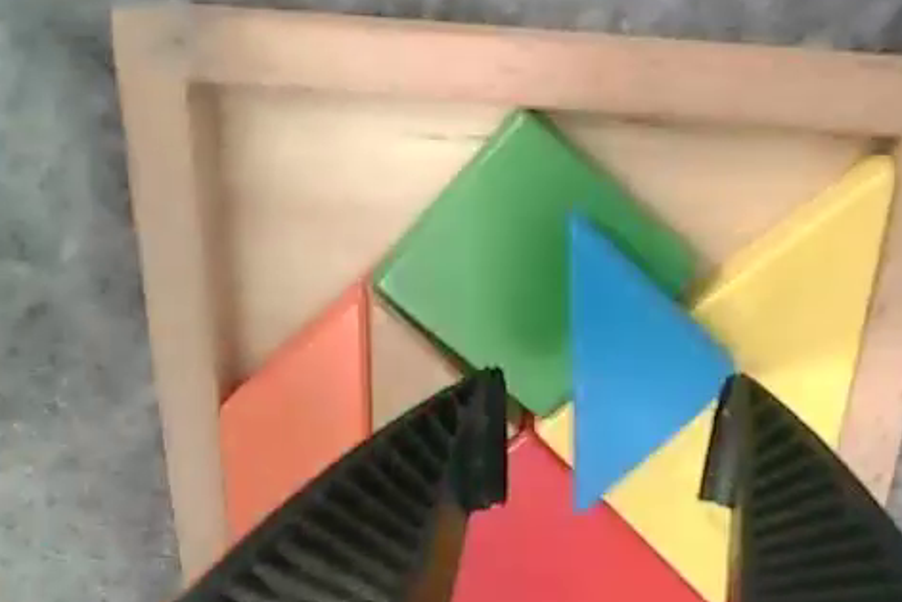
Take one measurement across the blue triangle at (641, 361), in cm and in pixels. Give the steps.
Real size: about 2.4 cm
Opposite edges: (573, 362), (732, 360)
Apparent size = sqrt((732 - 573)^2 + (362 - 360)^2) = 159 px
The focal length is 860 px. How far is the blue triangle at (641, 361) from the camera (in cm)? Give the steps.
Depth = focal length * real size / apparent size = 860 * 2.4 / 159 = 13.0 cm
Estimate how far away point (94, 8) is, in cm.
12.8
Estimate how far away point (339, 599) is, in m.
0.085
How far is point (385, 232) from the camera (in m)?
0.138
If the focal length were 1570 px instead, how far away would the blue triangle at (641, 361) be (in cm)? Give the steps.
Depth = focal length * real size / apparent size = 1570 * 2.4 / 159 = 23.7 cm
